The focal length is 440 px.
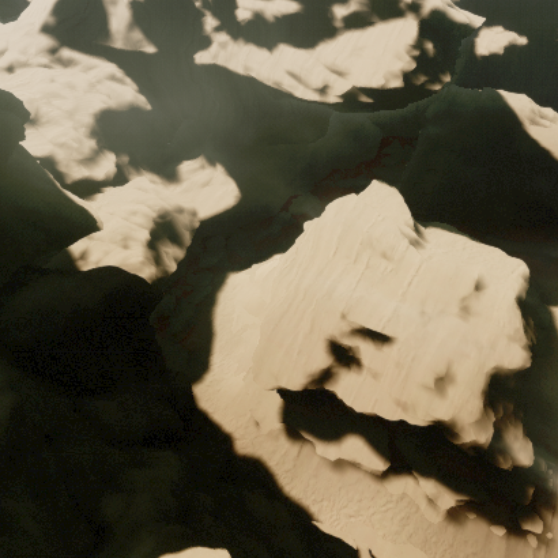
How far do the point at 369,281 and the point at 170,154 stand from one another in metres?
24.9

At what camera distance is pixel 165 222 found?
3431 centimetres

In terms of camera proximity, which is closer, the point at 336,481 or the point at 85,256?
the point at 336,481

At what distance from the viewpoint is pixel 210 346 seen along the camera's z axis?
31083 mm

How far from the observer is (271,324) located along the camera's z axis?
2583cm

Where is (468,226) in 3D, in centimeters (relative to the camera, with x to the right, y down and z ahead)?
(1772, -471, 4049)

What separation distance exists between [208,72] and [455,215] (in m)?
25.9

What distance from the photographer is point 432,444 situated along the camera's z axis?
2250cm

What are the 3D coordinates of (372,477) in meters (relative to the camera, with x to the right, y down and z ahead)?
(4.97, 10.57, 22.22)

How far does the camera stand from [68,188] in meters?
33.3

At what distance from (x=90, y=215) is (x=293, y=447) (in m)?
17.0

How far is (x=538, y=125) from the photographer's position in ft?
130

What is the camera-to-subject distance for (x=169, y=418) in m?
17.8

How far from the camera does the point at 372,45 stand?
33.7 metres

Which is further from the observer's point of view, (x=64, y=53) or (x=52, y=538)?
(x=64, y=53)

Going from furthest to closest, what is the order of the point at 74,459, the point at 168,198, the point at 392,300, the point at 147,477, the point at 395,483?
the point at 168,198, the point at 392,300, the point at 395,483, the point at 147,477, the point at 74,459

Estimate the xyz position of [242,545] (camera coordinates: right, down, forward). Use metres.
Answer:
(-1.15, 8.64, 13.48)

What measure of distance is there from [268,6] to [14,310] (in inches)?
1199

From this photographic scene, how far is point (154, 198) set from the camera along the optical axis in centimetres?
3477

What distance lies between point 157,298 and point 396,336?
12.5 m

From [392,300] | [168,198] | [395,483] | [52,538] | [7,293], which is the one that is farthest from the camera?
[168,198]

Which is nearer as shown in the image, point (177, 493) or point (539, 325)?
point (177, 493)

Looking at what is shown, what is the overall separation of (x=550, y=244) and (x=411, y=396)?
2358 centimetres
